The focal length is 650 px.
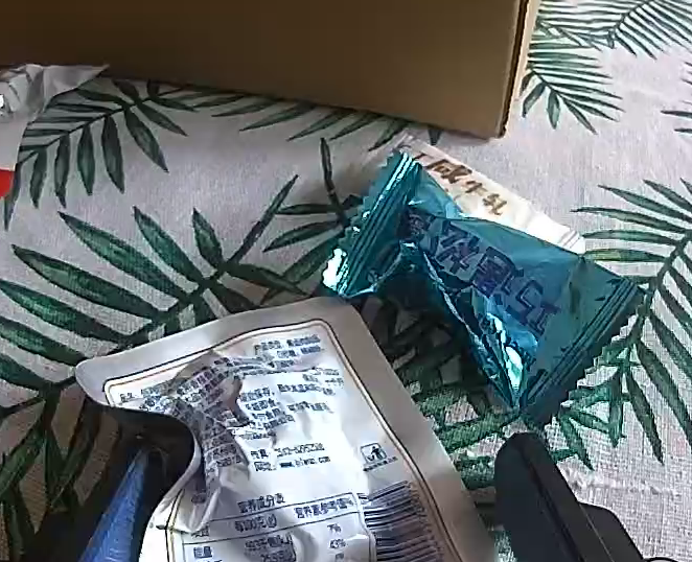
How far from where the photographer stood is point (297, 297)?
15.6cm

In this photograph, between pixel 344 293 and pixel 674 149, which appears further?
pixel 674 149

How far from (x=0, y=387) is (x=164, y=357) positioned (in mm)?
47

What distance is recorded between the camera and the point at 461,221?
14.0 centimetres

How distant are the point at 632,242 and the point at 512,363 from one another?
0.222ft

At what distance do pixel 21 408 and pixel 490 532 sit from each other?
0.343ft

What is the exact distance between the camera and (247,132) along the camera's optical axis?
208 mm

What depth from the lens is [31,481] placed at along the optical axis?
119 millimetres

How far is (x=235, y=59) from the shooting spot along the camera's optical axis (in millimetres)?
213

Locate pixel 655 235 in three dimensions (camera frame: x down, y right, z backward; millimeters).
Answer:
(-13, 91, -173)

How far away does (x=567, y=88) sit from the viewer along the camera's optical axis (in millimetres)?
233

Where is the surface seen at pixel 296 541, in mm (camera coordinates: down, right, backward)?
(43, -8, -101)

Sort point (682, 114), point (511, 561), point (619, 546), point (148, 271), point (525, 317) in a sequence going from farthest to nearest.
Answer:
point (682, 114) → point (148, 271) → point (525, 317) → point (511, 561) → point (619, 546)

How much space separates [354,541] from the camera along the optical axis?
0.10 meters

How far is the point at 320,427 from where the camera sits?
11.7cm

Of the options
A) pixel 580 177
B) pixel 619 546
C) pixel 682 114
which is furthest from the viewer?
pixel 682 114

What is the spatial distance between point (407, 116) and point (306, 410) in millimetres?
122

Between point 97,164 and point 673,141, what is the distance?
0.20 meters

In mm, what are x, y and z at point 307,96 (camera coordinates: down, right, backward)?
(-63, -13, -215)

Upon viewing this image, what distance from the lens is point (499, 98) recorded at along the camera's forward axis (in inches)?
7.51

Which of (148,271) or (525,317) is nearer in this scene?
(525,317)

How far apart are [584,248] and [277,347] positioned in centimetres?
9.2

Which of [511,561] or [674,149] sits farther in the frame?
[674,149]
